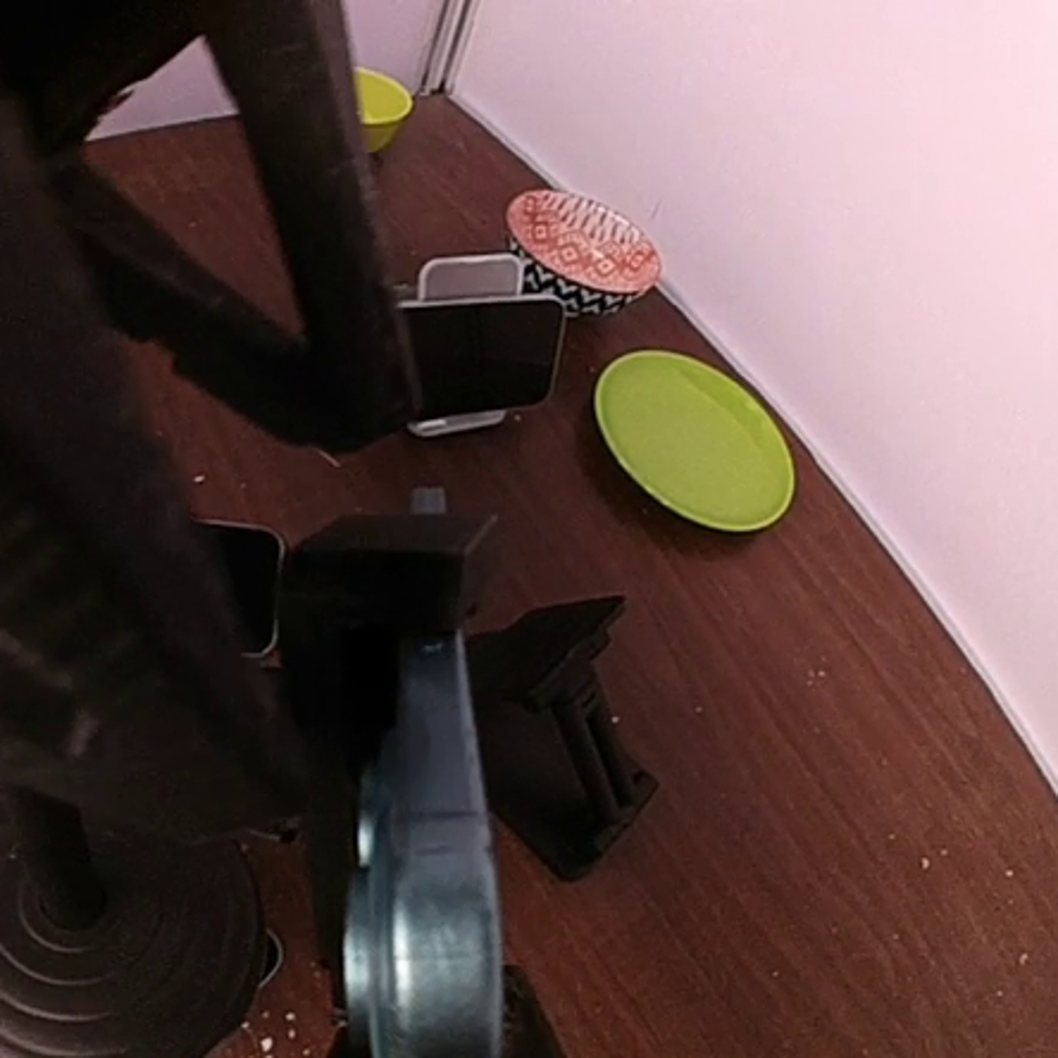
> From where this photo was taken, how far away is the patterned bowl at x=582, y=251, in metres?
Somewhere near 0.586m.
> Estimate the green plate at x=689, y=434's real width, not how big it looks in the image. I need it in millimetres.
Close to 151mm.
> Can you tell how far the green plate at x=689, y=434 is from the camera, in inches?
I'd say 20.7in.
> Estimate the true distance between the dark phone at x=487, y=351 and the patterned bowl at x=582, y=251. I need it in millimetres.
They're about 203mm apart.
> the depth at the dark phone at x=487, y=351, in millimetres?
447mm, roughly.
